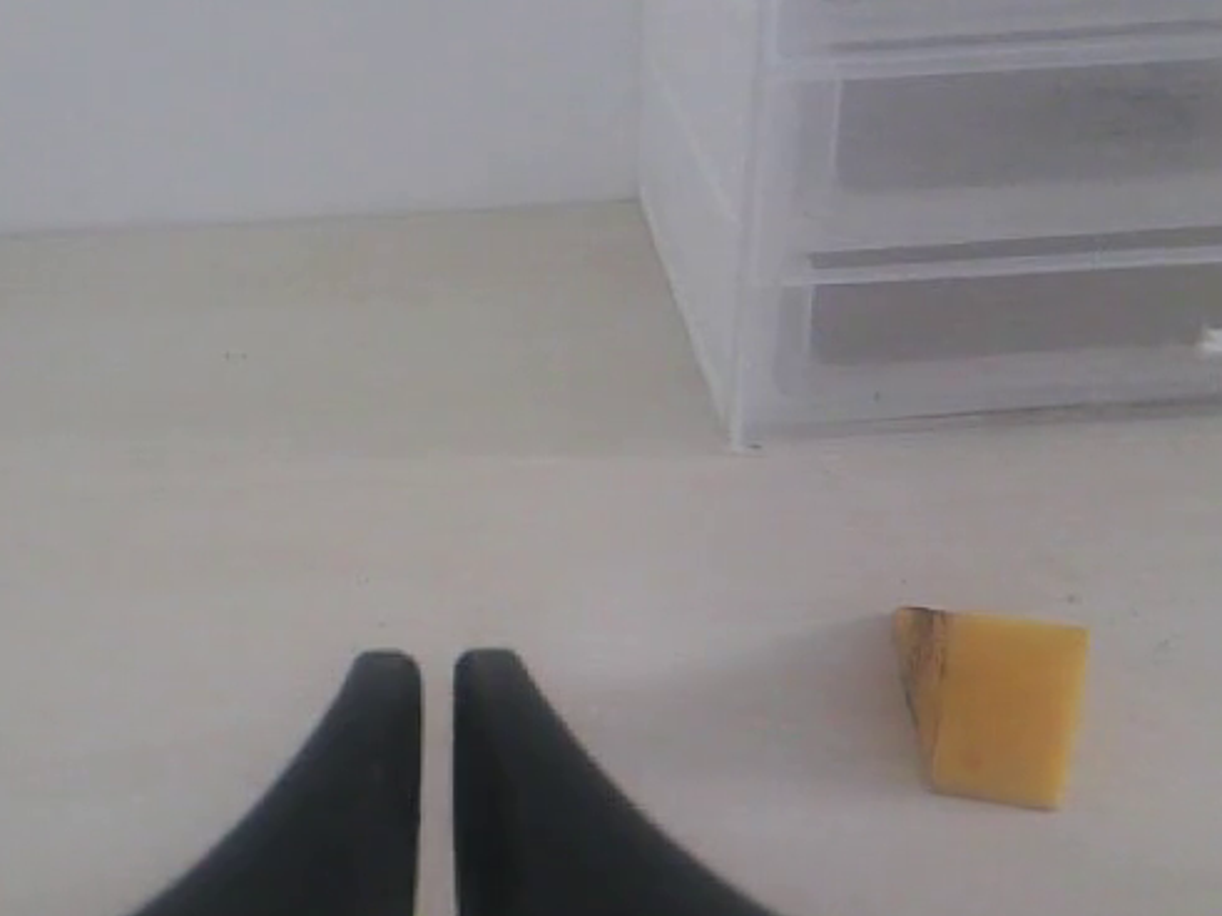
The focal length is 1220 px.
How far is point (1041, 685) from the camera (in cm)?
31.6
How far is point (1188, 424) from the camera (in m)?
0.467
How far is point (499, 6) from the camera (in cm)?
61.2
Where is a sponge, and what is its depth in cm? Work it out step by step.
Location: (991, 683)
Edges: (971, 794), (994, 617)
Span in pixels = sqrt((994 - 971)^2 + (794 - 617)^2) = 178 px
Real span ≈ 4.9 cm
Depth = focal length * real span / span in pixels = 1220 * 4.9 / 178 = 33.6 cm
